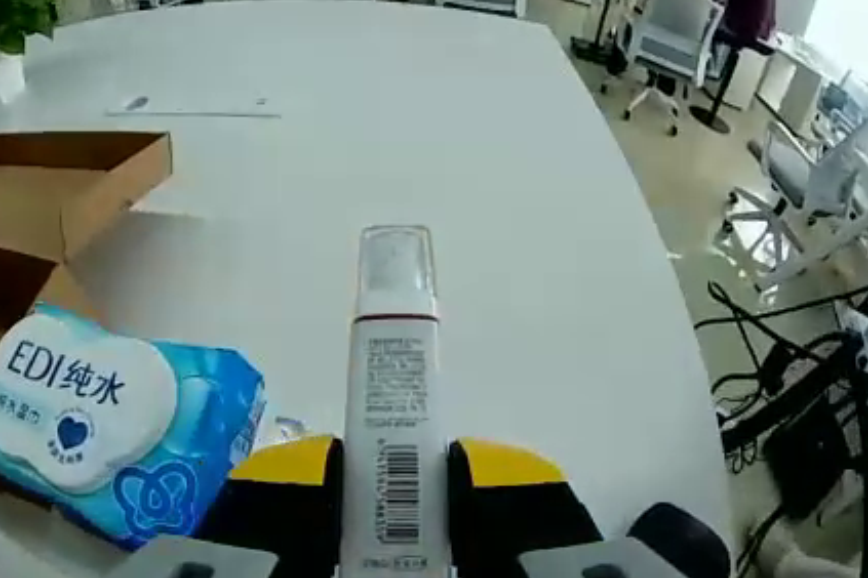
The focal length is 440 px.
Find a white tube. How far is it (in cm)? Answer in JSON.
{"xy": [395, 415], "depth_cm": 10.3}
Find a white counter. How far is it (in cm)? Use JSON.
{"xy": [368, 160], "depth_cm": 46.3}
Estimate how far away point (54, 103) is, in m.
0.596
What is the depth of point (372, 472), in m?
0.095
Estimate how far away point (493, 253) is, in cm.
37.6
